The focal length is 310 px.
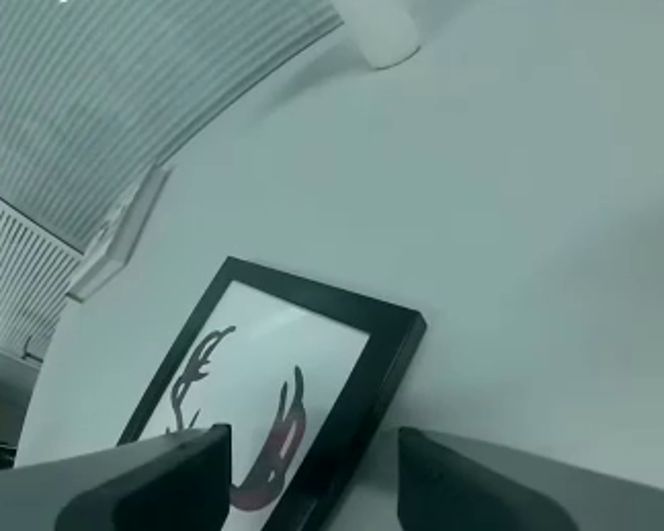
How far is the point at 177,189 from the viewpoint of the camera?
45.5 cm

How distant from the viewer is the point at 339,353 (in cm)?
13.8

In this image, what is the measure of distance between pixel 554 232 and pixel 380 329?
3.38 inches

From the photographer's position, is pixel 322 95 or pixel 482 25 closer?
pixel 482 25

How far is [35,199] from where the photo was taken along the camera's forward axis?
639 millimetres

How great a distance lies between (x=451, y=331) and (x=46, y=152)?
3.046ft

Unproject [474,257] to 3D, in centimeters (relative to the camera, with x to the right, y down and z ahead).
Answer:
(6.4, -0.4, 13.3)

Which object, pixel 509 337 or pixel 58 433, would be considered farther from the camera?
pixel 58 433

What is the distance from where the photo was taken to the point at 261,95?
495 mm

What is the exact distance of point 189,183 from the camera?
1.415 ft

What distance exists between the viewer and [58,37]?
16.14 inches

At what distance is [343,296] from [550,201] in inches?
4.19

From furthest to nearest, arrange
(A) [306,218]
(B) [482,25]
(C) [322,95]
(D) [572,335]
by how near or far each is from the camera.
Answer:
(C) [322,95] → (B) [482,25] → (A) [306,218] → (D) [572,335]

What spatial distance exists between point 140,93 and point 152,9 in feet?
0.580

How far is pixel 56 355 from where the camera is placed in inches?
15.62

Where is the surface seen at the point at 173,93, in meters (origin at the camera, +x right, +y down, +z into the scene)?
(-0.331, -0.371, 0.563)

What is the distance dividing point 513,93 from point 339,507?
250 mm

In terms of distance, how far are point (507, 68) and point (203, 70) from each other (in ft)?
1.909

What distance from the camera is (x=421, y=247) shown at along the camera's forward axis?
5.98 inches

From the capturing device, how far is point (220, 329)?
0.603 ft

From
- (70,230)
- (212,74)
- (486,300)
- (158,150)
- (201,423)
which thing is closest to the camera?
(486,300)

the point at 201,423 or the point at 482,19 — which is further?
the point at 482,19

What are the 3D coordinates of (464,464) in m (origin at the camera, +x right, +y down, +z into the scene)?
(0.031, 0.045, 0.061)
